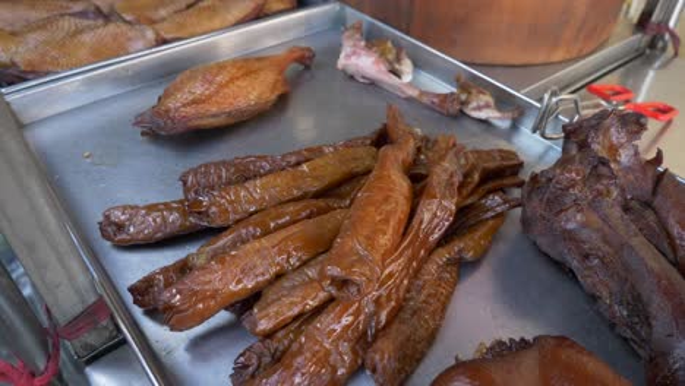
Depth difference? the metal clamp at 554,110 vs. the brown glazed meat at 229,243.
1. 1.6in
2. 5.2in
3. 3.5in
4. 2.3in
2

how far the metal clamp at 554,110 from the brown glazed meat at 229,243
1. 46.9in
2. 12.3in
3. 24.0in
2

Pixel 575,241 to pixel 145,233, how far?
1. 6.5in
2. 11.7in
2

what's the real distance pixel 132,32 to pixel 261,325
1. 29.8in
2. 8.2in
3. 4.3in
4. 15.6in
4

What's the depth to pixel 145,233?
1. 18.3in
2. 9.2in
1

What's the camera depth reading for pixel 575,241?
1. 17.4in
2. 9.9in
1

